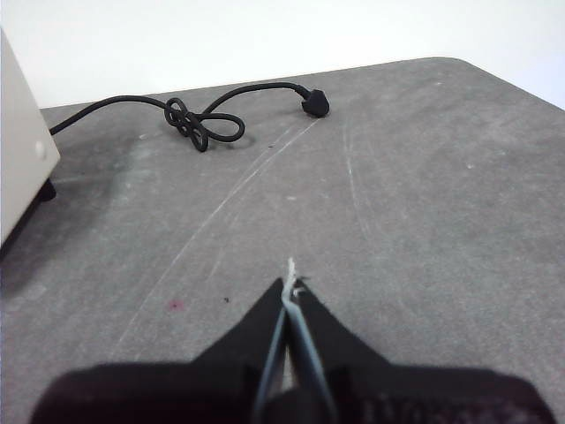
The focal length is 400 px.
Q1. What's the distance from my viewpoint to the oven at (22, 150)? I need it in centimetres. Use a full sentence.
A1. Seen from the camera, the oven at (22, 150) lies at a depth of 35.4 centimetres.

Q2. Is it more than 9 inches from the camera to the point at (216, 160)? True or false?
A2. true

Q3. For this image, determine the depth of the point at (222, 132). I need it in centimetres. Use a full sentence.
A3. The z-distance from the camera to the point at (222, 132) is 52.1 centimetres.

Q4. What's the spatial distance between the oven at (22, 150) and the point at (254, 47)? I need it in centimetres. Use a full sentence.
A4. The vector from the oven at (22, 150) to the point at (254, 47) has a length of 43.3 centimetres.

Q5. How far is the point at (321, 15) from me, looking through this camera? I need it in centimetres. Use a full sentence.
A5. The point at (321, 15) sits 66.5 centimetres from the camera.

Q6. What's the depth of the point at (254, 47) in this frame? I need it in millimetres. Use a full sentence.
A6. The distance between the lens and the point at (254, 47) is 679 millimetres.

